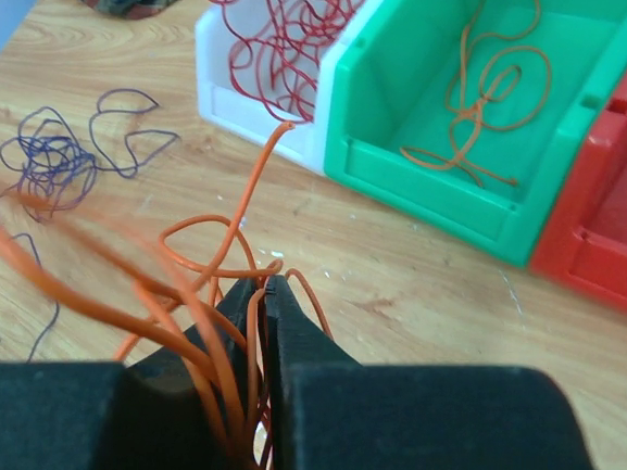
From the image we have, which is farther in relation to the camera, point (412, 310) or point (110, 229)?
point (110, 229)

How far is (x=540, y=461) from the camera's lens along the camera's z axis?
3.1cm

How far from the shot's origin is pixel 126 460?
39 mm

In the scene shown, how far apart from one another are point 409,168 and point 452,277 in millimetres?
65

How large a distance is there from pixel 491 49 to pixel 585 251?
0.17 metres

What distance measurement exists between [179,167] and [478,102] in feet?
0.73

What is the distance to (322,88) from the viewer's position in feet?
0.84

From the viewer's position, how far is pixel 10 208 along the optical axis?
0.43 metres

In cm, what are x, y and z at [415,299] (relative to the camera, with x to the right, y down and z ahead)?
(5.6, 3.5, 26.2)

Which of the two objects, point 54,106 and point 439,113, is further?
point 54,106

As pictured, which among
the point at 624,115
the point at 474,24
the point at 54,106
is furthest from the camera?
the point at 54,106

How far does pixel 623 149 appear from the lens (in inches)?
7.81

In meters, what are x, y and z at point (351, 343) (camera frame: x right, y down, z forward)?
(0.021, 0.060, 0.263)

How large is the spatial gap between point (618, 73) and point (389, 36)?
0.361 feet

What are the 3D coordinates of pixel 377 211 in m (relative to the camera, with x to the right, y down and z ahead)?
(0.039, -0.015, 0.292)

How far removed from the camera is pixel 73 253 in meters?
0.37

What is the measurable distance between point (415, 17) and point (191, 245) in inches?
8.12

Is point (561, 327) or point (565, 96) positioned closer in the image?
point (561, 327)

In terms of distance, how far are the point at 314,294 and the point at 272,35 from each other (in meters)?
0.19

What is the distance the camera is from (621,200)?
0.24m

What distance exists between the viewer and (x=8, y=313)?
1.220 ft

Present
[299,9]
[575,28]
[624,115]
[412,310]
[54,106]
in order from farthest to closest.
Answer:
1. [54,106]
2. [299,9]
3. [575,28]
4. [412,310]
5. [624,115]

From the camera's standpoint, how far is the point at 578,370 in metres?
0.22
